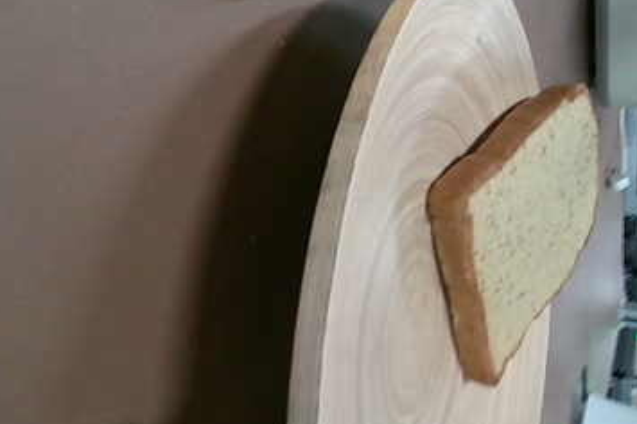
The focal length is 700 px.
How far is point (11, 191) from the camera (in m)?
0.133
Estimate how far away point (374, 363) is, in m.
0.220
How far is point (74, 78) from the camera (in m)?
0.145
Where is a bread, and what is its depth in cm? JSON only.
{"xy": [512, 207], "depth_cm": 28.8}
